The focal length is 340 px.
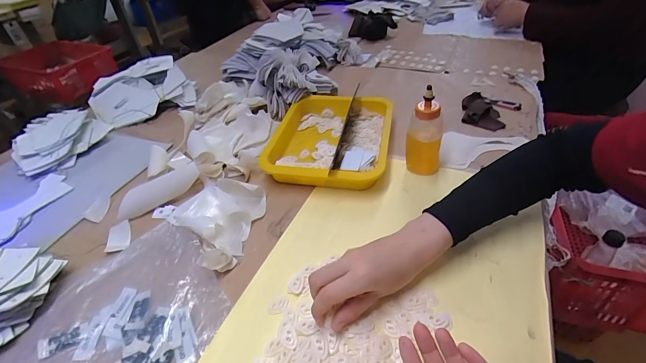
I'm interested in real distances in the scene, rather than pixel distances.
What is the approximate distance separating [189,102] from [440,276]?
643 mm

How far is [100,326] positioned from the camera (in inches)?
14.41

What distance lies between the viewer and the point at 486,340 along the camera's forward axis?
0.34m

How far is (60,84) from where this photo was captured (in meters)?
1.72

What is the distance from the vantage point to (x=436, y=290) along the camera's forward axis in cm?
37.6

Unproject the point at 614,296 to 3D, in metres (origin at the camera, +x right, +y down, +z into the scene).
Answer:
(0.562, 0.222, 0.646)

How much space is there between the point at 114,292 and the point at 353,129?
0.44 m

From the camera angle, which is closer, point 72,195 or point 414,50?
point 72,195

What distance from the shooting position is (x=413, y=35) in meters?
1.13

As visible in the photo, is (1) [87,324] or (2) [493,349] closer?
(2) [493,349]

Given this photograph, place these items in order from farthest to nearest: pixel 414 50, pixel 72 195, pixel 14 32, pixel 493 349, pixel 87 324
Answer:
pixel 14 32 > pixel 414 50 > pixel 72 195 > pixel 87 324 > pixel 493 349

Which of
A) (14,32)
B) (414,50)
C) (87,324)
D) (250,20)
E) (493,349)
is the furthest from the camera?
(14,32)

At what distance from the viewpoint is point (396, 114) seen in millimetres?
653

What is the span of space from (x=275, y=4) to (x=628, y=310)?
4.985ft

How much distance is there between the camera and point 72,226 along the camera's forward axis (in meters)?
0.49

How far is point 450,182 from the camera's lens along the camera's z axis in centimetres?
50.8

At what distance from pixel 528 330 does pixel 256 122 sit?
0.52m

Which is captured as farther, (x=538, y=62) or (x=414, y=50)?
(x=414, y=50)

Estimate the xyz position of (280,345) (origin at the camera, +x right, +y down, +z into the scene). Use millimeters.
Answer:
(-44, 167, 341)

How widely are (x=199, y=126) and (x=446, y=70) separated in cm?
62.6

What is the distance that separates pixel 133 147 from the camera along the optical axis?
0.65 meters

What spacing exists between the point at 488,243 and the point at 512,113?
33.7 cm

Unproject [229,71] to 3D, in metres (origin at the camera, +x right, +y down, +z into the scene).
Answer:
(-0.230, -0.270, 0.822)
